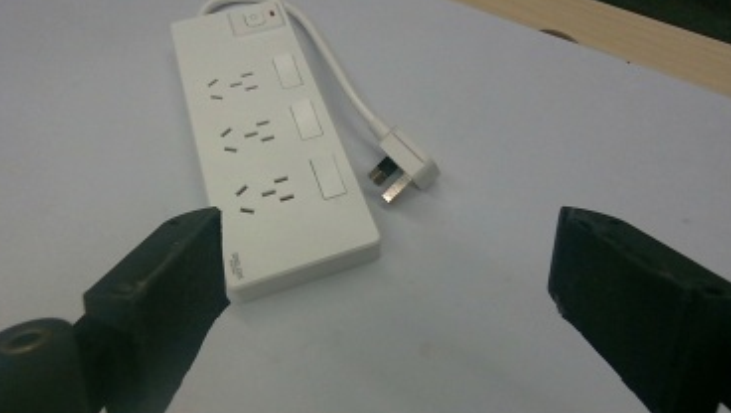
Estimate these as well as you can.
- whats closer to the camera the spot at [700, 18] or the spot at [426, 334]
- the spot at [426, 334]
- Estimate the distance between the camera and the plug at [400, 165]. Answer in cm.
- about 25.2cm
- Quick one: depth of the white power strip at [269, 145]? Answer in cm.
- about 26.2cm
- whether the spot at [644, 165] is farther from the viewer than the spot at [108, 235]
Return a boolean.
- true
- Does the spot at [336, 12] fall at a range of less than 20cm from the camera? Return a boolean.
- false
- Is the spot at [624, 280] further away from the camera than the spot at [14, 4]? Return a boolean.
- false
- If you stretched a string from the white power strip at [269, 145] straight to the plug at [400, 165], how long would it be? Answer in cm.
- about 8.1cm
